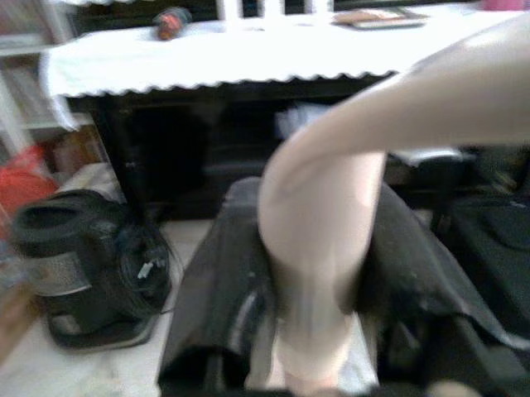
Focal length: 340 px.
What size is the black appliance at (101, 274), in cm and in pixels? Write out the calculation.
Real size ≈ 43.2 cm
Edge pixels: (67, 191), (131, 345)
Size in pixels = √((131 - 67)² + (345 - 191)²) = 167 px
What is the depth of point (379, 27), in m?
0.754
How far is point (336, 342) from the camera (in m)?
0.082
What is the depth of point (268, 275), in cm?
6.3
